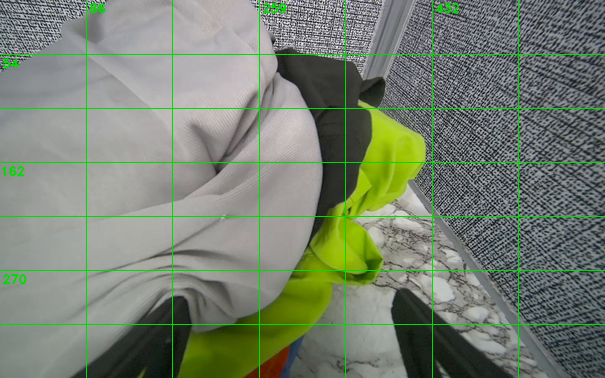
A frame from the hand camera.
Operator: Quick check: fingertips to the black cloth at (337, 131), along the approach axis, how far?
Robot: approx. 53 millimetres
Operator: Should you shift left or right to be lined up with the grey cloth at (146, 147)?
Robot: left
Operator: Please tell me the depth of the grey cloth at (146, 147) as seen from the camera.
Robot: approx. 86 millimetres
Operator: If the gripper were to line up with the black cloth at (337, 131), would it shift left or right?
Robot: right
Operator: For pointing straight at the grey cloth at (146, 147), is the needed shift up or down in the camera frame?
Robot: up
